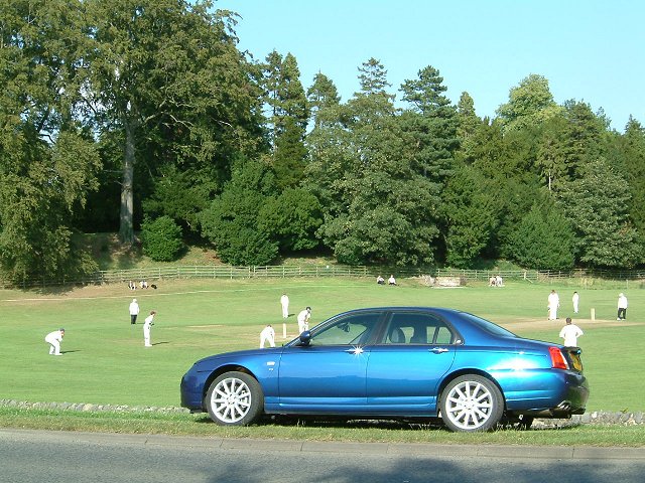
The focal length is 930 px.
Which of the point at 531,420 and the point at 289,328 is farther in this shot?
the point at 289,328

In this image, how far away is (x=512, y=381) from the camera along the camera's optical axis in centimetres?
1073

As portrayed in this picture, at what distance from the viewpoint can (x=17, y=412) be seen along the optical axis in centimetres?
1363

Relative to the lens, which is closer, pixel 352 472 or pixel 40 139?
pixel 352 472

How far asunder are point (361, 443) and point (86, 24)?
6593 cm

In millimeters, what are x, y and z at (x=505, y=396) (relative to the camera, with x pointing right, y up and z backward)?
(2117, -1802, -10773)

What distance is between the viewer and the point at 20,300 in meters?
64.9

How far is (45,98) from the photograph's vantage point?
2697 inches

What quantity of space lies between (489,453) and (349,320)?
9.92 ft

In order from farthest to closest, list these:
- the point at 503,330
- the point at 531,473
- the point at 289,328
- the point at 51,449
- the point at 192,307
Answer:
the point at 192,307 → the point at 289,328 → the point at 503,330 → the point at 51,449 → the point at 531,473

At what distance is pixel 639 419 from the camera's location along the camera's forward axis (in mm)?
13688

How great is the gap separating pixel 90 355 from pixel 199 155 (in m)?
46.4

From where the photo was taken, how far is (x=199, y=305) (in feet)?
212

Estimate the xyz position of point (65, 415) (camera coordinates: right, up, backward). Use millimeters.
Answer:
(-3674, -2481, -13281)

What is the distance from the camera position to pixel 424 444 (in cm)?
959

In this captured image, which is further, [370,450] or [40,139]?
[40,139]

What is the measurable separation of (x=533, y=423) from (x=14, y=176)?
57530 millimetres

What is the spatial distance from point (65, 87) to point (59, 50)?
274 cm

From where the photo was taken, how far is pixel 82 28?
71.1 m

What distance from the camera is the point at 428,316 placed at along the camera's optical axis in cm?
1145

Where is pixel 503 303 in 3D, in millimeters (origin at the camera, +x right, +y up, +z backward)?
(12950, -4437, -66625)

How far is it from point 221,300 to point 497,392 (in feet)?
187

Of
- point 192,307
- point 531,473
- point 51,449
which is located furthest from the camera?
point 192,307
